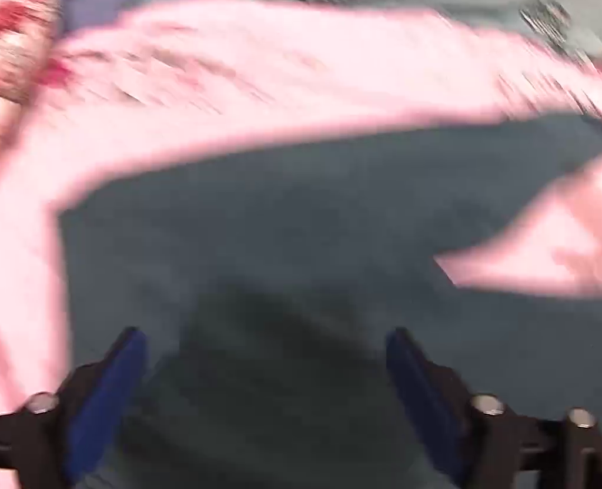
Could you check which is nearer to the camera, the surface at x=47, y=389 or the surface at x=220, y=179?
The surface at x=47, y=389

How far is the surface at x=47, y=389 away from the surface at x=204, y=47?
~41.2 cm

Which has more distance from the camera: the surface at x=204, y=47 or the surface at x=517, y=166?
The surface at x=204, y=47

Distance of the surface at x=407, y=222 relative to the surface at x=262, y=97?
~19.9 cm

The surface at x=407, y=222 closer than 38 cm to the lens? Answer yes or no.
Yes

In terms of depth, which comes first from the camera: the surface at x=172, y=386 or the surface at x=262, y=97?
The surface at x=172, y=386

